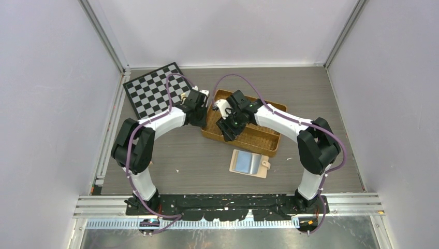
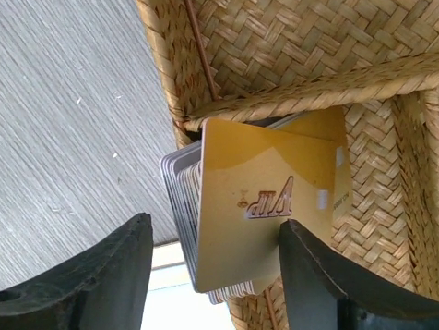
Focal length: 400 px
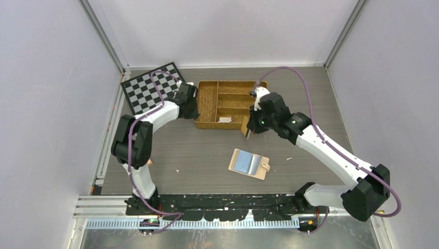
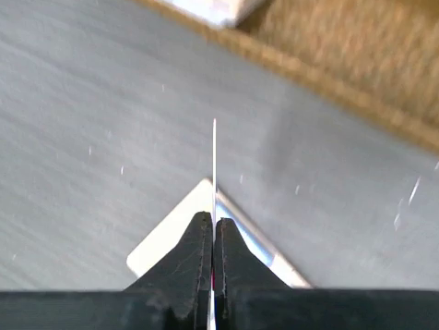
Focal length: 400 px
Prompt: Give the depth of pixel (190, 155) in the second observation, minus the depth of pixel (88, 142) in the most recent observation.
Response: -22.7 centimetres.

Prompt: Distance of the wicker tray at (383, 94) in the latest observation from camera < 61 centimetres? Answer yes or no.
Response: Yes.

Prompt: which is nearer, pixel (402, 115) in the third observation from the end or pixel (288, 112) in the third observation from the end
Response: Pixel (288, 112) in the third observation from the end.

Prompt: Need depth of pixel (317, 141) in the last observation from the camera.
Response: About 31.3 centimetres.

